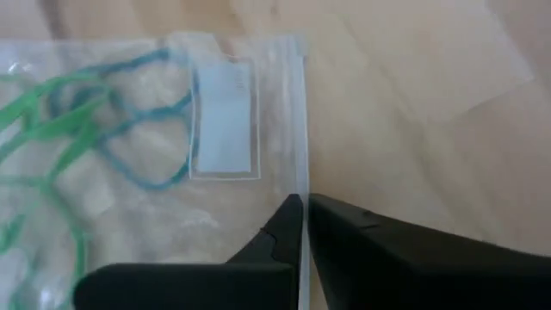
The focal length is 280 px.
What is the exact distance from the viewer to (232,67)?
122mm

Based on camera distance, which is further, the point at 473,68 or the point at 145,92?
the point at 145,92

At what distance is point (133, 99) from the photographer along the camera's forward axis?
0.128 m

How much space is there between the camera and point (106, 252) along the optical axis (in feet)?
0.402

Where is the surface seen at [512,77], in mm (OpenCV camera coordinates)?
(89, -30, 104)

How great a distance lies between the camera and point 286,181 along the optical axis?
11.4 centimetres

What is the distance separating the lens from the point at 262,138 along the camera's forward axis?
0.384 feet

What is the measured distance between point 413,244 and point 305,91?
0.077 meters

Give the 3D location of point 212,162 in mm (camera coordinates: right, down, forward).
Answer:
(-27, 3, 119)

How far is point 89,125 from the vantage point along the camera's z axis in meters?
0.129

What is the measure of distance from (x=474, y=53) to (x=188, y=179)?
126mm

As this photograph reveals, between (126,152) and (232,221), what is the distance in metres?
0.058

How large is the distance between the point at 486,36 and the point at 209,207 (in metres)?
0.130

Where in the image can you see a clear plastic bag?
(155, 147)

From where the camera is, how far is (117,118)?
12.8 centimetres

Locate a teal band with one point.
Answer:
(138,155)

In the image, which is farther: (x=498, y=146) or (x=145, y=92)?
(x=145, y=92)

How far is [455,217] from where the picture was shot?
0.103 m
